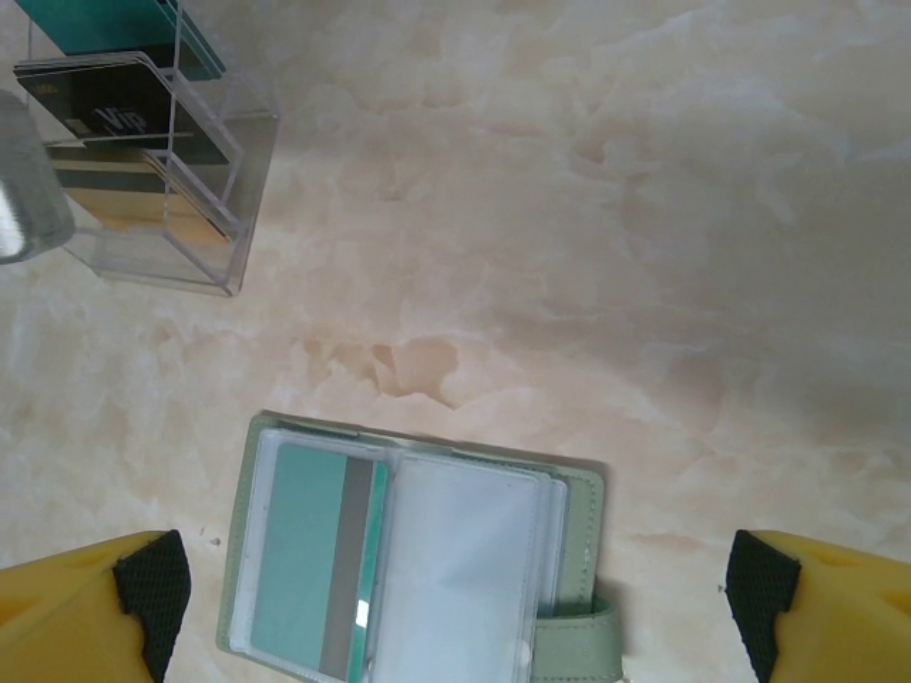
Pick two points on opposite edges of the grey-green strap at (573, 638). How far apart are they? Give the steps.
True size ≈ 2.8 cm
Edge pixels: (535, 638), (621, 638)
Size in pixels = 621 - 535 = 86 px
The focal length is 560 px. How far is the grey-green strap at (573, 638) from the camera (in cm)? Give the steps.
Depth = focal length × true size / size in pixels = 560 × 2.8 / 86 = 18.2 cm
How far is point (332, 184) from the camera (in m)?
0.261
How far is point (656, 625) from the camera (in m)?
0.185
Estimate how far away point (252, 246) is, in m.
0.274
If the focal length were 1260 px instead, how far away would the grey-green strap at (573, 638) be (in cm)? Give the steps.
Depth = focal length × true size / size in pixels = 1260 × 2.8 / 86 = 41.0 cm
